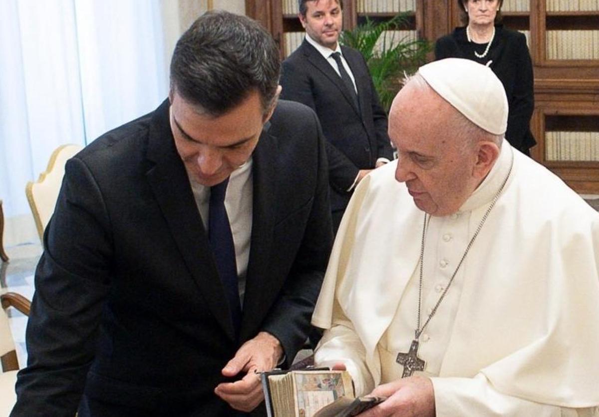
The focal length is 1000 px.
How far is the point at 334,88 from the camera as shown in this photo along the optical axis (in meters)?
5.52

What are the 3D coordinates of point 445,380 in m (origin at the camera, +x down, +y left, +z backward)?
(0.41, -0.34, -2.36)

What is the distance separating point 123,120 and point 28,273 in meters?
1.98

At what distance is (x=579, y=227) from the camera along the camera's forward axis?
2406 millimetres

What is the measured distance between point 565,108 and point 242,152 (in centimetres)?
779

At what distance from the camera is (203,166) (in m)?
2.04

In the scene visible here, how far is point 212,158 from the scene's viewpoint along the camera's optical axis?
2035 mm

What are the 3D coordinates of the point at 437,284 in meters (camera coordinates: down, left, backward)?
(0.20, -0.35, -2.58)

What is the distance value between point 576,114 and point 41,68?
16.0ft

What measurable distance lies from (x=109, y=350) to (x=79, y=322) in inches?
10.9

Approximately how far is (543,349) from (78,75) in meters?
7.03

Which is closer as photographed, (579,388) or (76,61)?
(579,388)

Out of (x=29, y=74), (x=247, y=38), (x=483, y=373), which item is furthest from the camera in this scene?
(x=29, y=74)

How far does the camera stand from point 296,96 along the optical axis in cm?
541

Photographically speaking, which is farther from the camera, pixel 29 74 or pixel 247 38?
pixel 29 74

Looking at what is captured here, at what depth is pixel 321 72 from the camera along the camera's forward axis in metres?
5.52

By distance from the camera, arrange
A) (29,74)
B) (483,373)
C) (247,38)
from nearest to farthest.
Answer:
(247,38) < (483,373) < (29,74)

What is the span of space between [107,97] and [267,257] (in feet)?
22.4

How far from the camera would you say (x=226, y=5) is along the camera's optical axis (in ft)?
32.1

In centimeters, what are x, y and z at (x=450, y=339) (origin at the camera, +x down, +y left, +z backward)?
(32, -37, -242)

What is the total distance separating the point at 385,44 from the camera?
934 cm

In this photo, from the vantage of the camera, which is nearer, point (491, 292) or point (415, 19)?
point (491, 292)

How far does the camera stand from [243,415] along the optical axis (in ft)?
8.23
